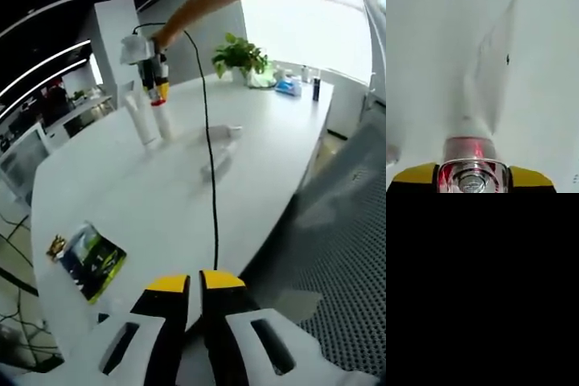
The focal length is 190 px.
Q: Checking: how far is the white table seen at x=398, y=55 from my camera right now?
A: 9.4 inches
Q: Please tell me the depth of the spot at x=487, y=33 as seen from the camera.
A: 10.0 inches
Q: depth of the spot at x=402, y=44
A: 9.4 inches
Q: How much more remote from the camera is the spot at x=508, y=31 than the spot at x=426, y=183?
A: 6.8 inches
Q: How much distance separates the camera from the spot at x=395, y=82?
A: 9.4 inches
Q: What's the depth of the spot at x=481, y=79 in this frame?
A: 10.0 inches
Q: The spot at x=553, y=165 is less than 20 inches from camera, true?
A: Yes
